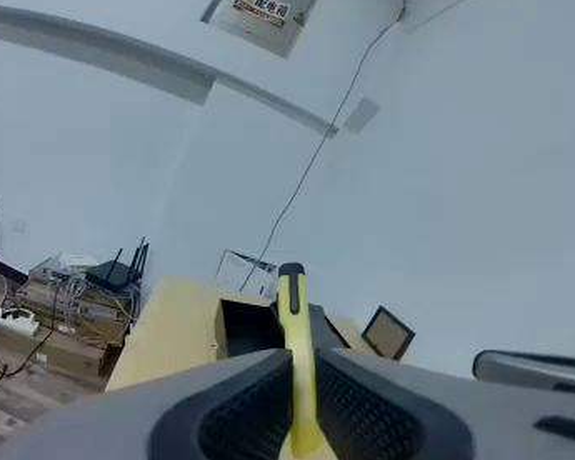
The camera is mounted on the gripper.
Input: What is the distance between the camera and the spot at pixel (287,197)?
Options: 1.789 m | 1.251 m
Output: 1.251 m
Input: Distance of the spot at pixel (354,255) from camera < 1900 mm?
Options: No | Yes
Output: Yes
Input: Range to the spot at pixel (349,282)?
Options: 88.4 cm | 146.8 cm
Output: 88.4 cm
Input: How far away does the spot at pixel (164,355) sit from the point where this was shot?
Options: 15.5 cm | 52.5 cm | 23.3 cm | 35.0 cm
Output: 35.0 cm
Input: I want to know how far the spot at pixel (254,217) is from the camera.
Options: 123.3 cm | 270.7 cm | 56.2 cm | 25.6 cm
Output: 123.3 cm
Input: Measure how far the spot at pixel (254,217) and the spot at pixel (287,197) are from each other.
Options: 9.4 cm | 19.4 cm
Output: 19.4 cm
